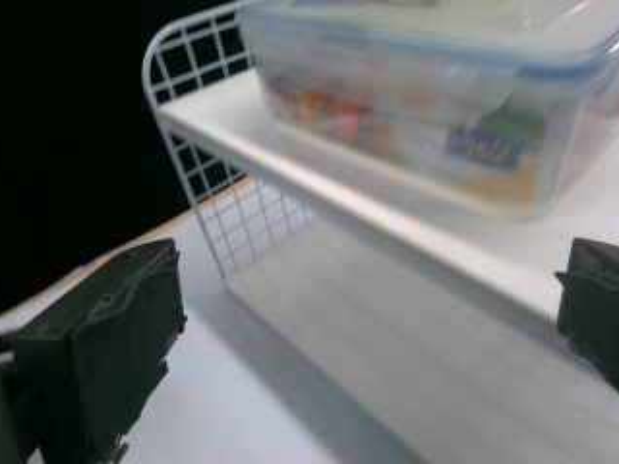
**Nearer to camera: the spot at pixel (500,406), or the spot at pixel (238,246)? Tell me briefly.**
It's the spot at pixel (500,406).

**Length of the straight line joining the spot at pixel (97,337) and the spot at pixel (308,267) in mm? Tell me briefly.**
364mm

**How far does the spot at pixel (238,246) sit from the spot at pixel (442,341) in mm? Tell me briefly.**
The distance is about 255mm.

